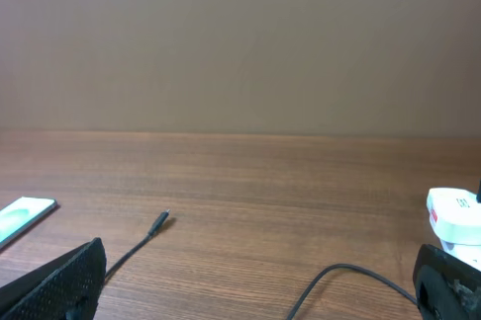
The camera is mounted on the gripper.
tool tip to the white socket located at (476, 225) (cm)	28.7
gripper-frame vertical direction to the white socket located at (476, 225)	down
